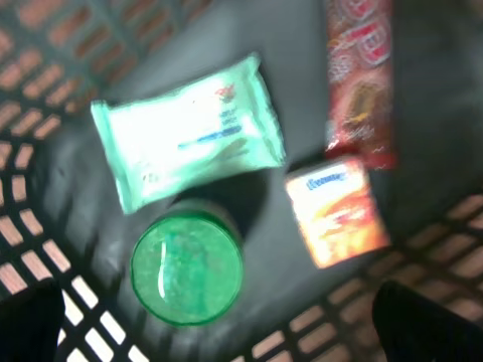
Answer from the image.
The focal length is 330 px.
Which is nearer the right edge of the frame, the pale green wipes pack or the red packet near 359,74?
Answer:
the red packet
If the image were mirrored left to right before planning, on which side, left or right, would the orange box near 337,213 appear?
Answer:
left
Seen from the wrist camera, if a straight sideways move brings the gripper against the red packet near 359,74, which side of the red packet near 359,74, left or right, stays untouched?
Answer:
right
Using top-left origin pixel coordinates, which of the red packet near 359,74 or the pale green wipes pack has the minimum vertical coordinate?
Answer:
the red packet
